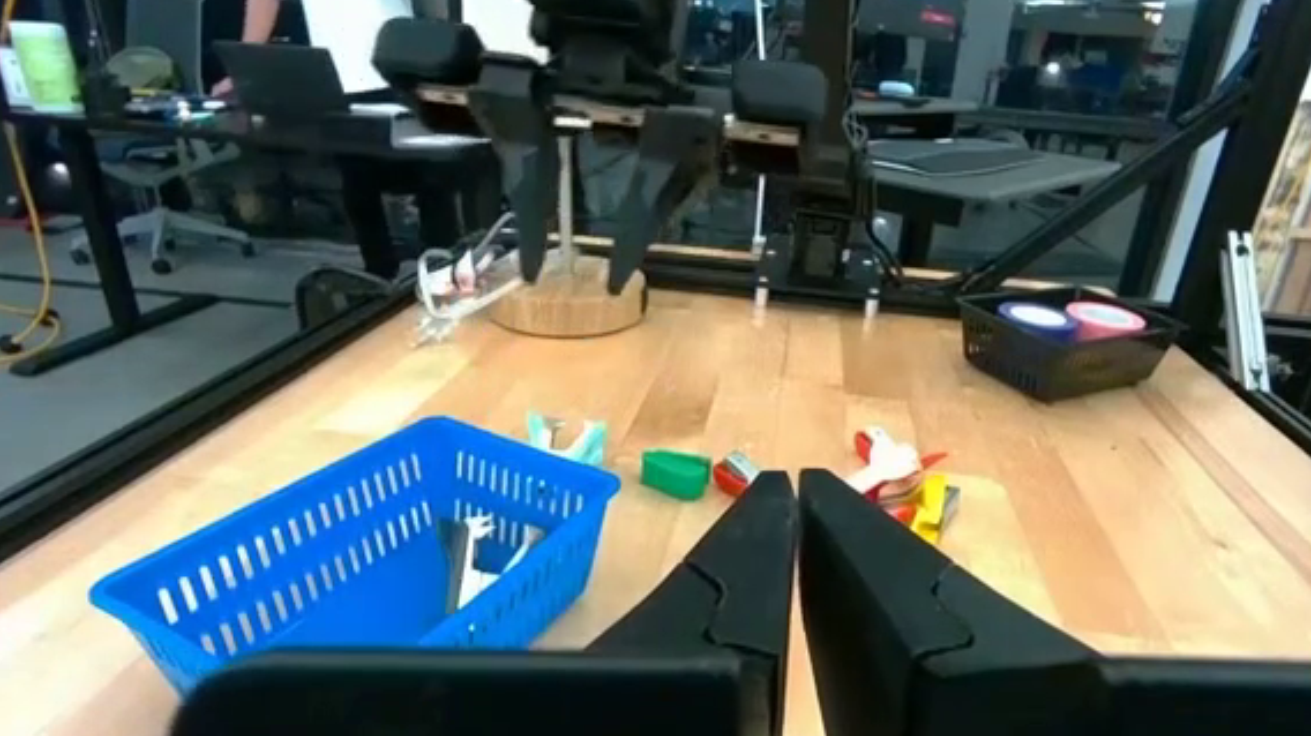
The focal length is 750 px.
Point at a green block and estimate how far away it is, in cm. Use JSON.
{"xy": [675, 471], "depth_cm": 42.3}
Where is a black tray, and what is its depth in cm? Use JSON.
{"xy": [1053, 368], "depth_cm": 56.7}
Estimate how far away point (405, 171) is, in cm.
218.8
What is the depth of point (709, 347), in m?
0.639
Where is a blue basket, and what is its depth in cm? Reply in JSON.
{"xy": [310, 573], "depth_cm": 30.9}
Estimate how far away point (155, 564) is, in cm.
25.4
